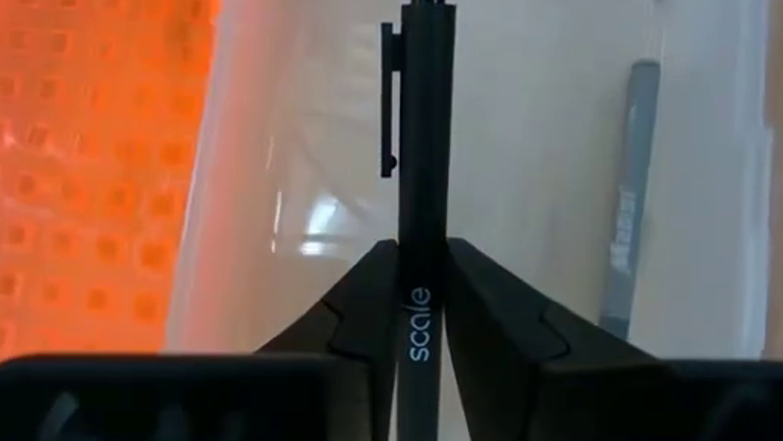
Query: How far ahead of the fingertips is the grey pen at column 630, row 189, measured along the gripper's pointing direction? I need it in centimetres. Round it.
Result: 5 cm
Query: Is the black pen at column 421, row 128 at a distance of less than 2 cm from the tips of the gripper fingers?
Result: no
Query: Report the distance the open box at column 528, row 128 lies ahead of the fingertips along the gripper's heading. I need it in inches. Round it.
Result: 2 in
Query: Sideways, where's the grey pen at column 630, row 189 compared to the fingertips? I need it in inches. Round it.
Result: 3 in right
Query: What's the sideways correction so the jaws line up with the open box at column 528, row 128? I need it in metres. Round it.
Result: 0.04 m right
